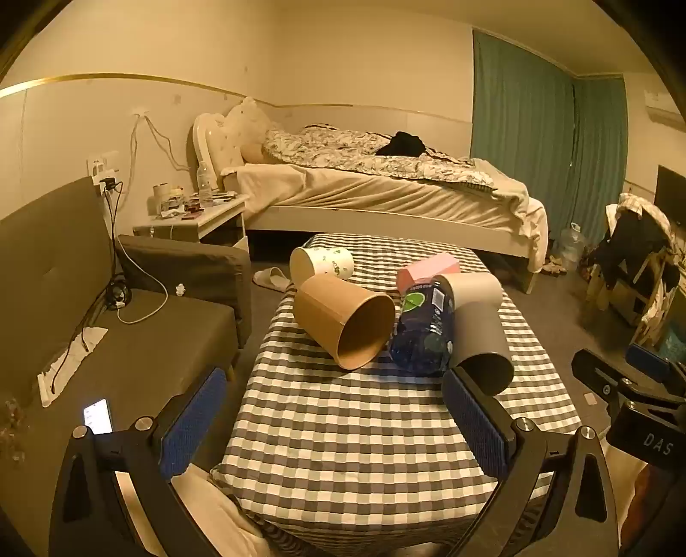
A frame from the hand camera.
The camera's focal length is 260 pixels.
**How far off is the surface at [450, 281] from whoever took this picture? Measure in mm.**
I'd estimate 314 millimetres.

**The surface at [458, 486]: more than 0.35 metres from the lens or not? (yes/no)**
no

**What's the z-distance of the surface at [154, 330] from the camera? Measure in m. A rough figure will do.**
It's 0.59 metres away.

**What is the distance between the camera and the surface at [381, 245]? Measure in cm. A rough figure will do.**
Maybe 57 centimetres.

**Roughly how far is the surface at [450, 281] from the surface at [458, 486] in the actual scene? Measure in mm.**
My estimate is 240 millimetres.

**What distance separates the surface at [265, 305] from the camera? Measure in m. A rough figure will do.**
The surface at [265, 305] sits about 1.22 metres away.

